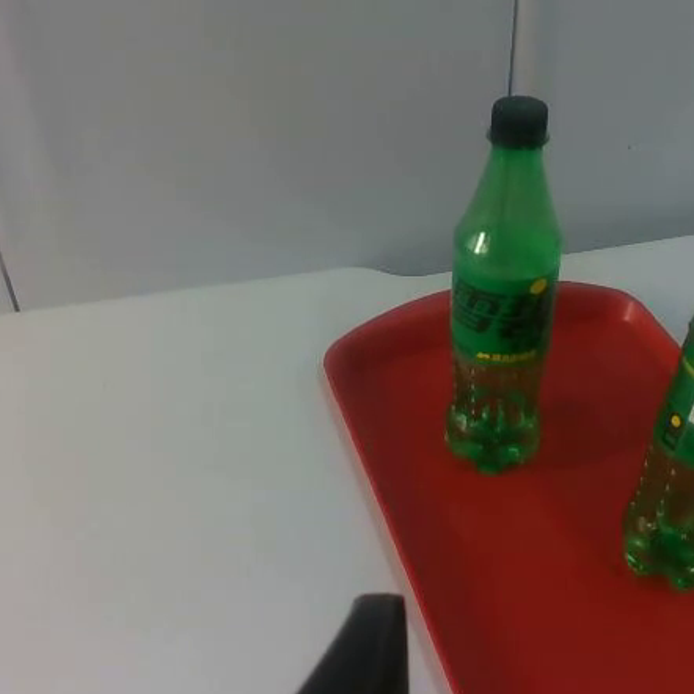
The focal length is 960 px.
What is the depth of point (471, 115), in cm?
74.7
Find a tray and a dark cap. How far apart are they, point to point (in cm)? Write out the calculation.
Tray: pixel (569, 652), depth ~ 52.2 cm
Dark cap: pixel (518, 118), depth ~ 47.8 cm
Gap across the image ~ 27.8 cm
Depth gap = 52.2 - 47.8 = 4.4 cm
Distance = sqrt(gap across the image**2 + depth gap**2) = sqrt(27.8**2 + 4.4**2) = 28.1 cm
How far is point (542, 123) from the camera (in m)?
0.481
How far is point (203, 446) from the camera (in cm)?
63.9
